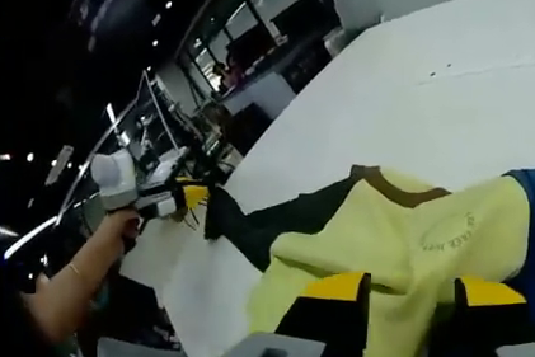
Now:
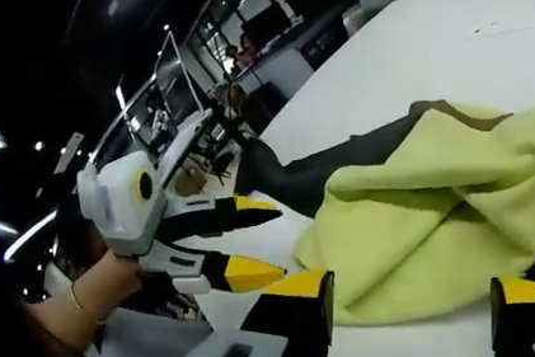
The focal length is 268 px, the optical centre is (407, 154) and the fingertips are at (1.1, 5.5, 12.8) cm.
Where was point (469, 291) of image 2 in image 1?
out of view
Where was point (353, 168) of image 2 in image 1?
[293, 235]
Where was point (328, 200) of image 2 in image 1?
[273, 263]
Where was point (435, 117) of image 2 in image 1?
[364, 190]
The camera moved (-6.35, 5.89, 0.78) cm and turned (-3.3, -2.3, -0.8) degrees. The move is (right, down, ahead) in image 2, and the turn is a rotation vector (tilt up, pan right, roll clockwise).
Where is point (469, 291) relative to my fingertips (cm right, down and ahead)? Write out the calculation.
In image 1: out of view, so can't triangulate
Estimated depth ≈ 15.0 cm
Right of the camera ≈ 3.9 cm
Down from the camera ≈ 8.6 cm
Offset = (right, down, depth) - fingertips = (3.9, 8.6, 15.0) - (1.1, 5.5, 12.8) = (2.8, 3.1, 2.2) cm
Between the fingers? no
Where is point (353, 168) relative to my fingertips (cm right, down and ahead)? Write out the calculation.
In image 1: (293, 235)
Lens distortion: too large to triangulate
Estimated depth ≈ 25.0 cm
Right of the camera = (x - centre x) × depth / focal length = (353 - 407) × 25.0 / 268 = -5.0 cm
Down from the camera = (y - centre y) × depth / focal length = (168 - 154) × 25.0 / 268 = 1.3 cm
Offset = (right, down, depth) - fingertips = (-5.0, 1.3, 25.0) - (1.1, 5.5, 12.8) = (-6.1, -4.2, 12.2) cm
Between the fingers? no
